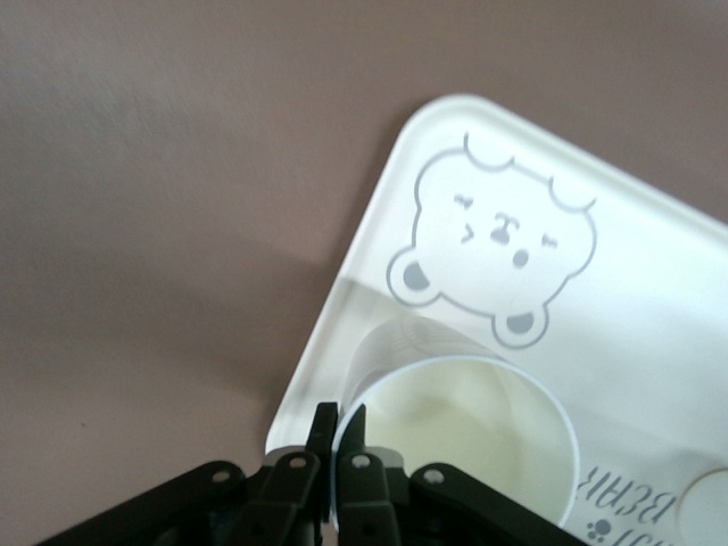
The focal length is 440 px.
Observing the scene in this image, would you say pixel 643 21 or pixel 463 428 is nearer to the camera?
pixel 463 428

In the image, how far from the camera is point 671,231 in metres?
0.23

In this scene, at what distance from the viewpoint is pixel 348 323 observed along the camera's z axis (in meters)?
0.22

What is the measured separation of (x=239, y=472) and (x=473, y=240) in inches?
6.18

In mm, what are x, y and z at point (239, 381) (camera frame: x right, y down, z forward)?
(-66, 54, 228)

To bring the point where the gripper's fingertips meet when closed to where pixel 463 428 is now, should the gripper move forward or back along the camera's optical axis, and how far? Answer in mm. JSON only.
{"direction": "forward", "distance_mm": 30}

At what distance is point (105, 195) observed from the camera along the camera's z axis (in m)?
0.21

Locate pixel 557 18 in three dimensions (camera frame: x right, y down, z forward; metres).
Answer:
(0.093, -0.127, 0.213)

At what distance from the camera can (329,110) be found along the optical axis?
21.1 cm

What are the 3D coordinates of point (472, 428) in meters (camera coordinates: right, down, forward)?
(0.045, 0.065, 0.190)

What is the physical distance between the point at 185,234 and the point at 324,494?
14.2 centimetres

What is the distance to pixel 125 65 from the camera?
7.84 inches

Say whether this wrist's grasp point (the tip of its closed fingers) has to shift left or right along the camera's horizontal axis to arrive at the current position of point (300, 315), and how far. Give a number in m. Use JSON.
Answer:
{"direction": "left", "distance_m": 0.024}

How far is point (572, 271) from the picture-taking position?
232mm

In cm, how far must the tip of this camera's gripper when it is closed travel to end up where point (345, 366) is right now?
6.3

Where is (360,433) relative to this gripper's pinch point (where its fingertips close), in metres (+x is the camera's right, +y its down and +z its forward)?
(0.008, -0.013, -0.026)

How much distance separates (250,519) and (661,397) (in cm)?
25.2

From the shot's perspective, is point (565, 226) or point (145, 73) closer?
point (145, 73)

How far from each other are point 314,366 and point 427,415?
0.06 metres

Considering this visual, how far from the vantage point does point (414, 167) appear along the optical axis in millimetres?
214

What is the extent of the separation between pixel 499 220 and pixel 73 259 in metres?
0.21

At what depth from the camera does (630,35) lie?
218 mm

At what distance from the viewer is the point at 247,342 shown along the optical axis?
225 millimetres

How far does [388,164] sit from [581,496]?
0.728ft
